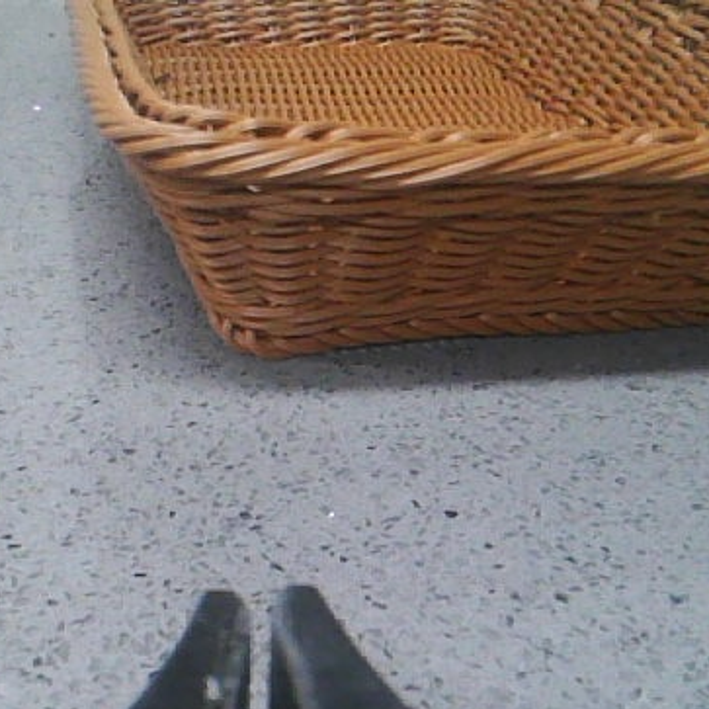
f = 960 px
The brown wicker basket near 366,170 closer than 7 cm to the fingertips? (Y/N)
N.
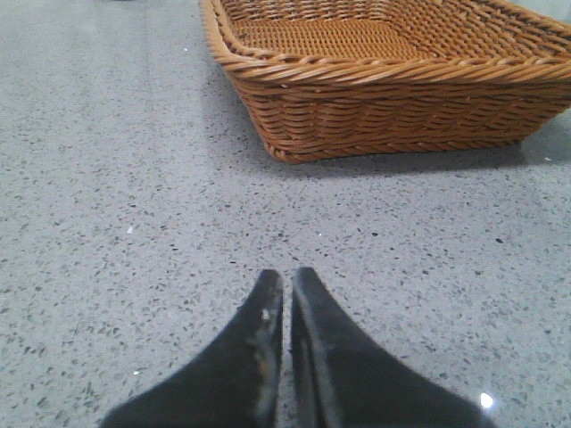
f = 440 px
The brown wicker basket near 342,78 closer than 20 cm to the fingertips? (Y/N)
Y.
